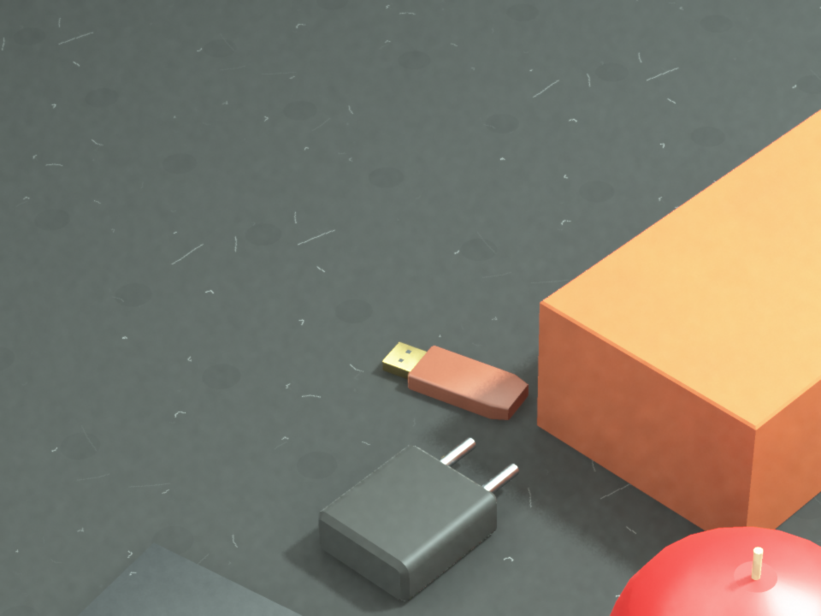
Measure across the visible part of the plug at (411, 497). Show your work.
Actual span ≈ 4.1 cm
Edges: (385, 464), (460, 558)
Span in the image = sqrt((460 - 385)^2 + (558 - 464)^2) = 120 px
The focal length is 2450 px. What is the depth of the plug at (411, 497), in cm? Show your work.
Distance = focal length * actual span / span in the image = 2450 * 4.1 / 120 = 83.7 cm
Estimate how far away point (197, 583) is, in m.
0.775
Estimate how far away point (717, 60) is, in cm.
100.5
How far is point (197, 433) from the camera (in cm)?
83.6
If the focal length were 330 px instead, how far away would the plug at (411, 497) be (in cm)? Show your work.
Distance = focal length * actual span / span in the image = 330 * 4.1 / 120 = 11.3 cm
